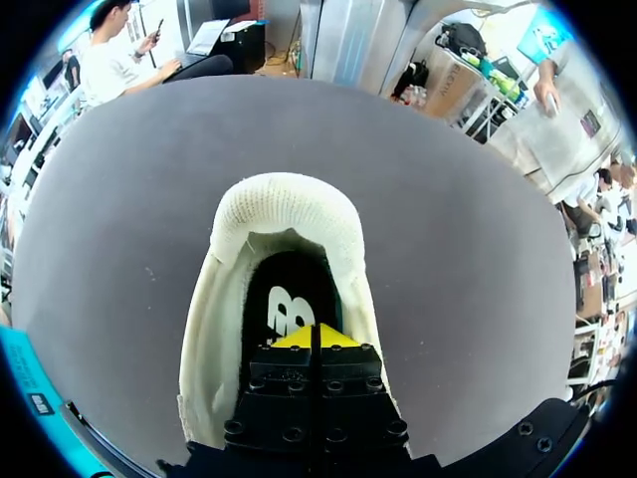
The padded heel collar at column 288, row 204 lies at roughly 3.6 in from the camera.
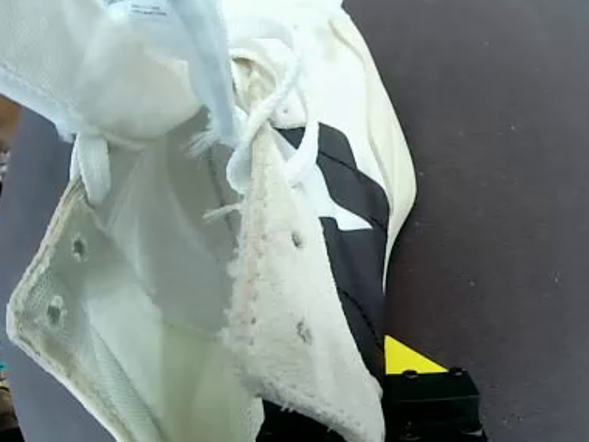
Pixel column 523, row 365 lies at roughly 4.6 in from the camera.
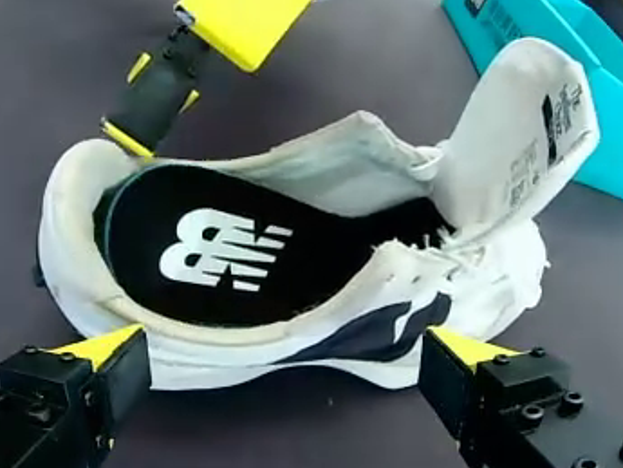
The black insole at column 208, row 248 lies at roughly 5.4 in from the camera.
